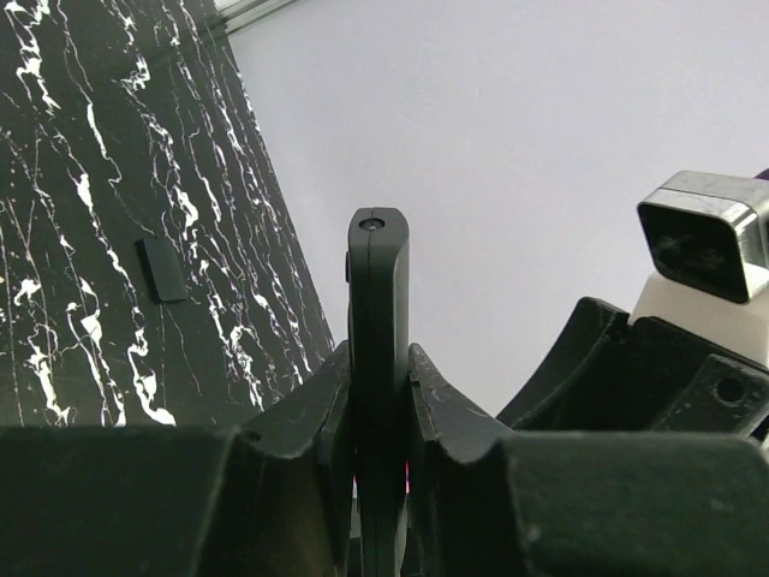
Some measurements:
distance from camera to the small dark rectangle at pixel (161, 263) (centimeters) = 40.9
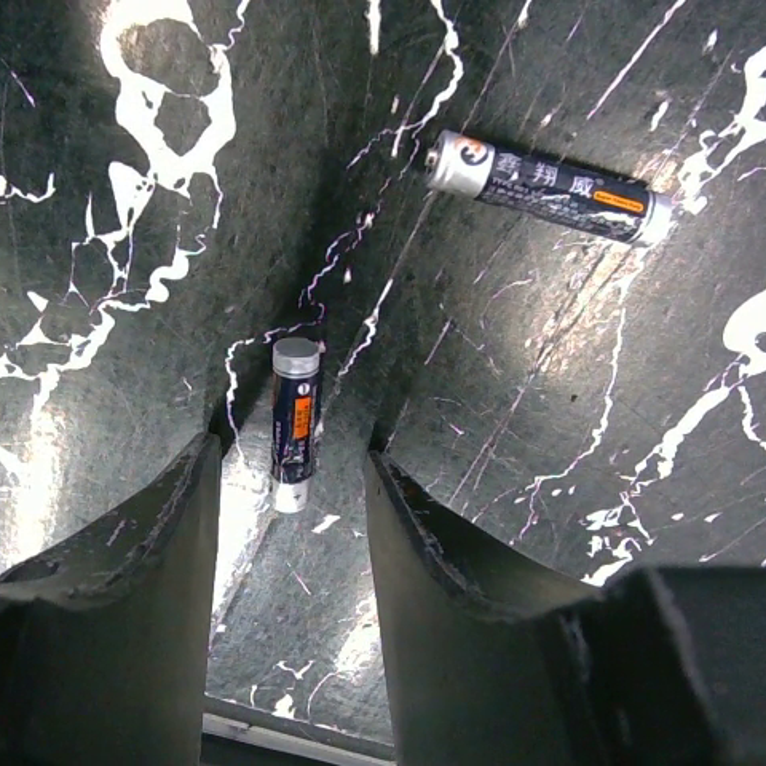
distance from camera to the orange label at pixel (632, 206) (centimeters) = 10.6
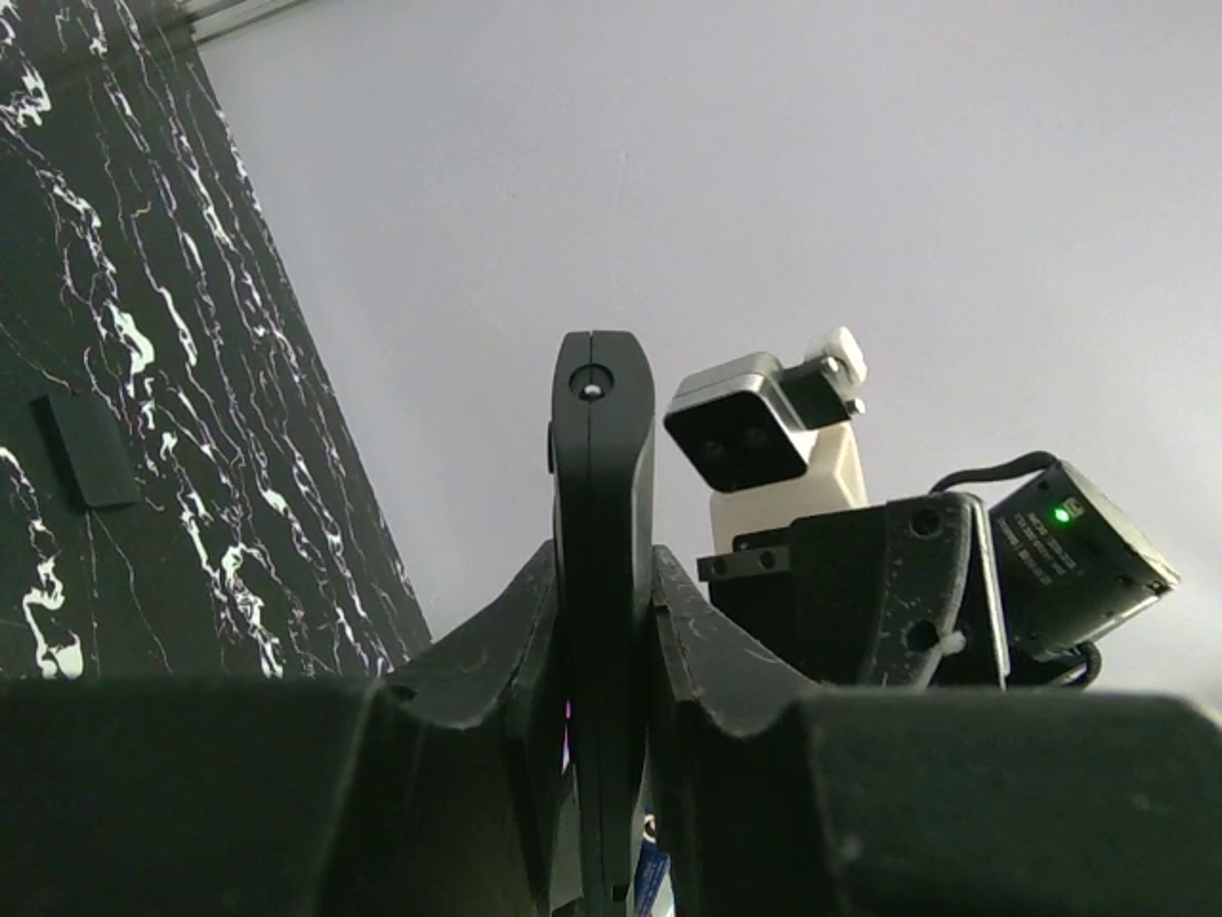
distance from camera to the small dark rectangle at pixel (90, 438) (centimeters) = 36.2
